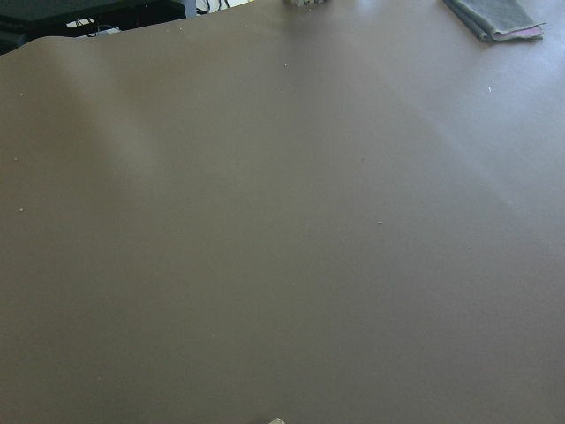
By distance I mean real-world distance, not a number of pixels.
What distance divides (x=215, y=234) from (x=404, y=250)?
0.560 ft

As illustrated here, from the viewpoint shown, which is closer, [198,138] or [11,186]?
[11,186]

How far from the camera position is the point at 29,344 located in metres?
0.29

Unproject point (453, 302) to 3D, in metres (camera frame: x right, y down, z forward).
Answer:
(0.146, 0.075, 0.352)

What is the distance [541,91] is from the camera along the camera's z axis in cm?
54.3

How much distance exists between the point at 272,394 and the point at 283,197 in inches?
6.81

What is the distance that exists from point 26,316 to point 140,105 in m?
0.23

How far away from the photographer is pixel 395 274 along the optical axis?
0.36 metres

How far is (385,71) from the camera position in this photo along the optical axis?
1.700 feet

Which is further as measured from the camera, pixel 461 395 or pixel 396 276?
pixel 396 276

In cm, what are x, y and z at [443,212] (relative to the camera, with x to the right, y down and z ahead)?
(15.8, -0.2, 40.4)

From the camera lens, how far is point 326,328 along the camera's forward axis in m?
0.32

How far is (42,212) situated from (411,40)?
1.641ft

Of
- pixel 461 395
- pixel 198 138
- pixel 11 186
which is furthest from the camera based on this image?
pixel 198 138

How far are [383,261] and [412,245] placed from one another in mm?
35

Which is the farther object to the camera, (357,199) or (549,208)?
(549,208)

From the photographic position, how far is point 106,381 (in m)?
0.28

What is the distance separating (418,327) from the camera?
335 millimetres

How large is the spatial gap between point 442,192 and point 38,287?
1.224ft

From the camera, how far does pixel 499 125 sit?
0.49 metres

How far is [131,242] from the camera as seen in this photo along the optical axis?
34.1 centimetres

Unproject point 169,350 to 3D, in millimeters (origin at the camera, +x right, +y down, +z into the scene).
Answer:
(-83, 99, 298)

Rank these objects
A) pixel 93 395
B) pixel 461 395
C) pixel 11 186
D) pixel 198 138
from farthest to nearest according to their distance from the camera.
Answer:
pixel 198 138, pixel 11 186, pixel 461 395, pixel 93 395
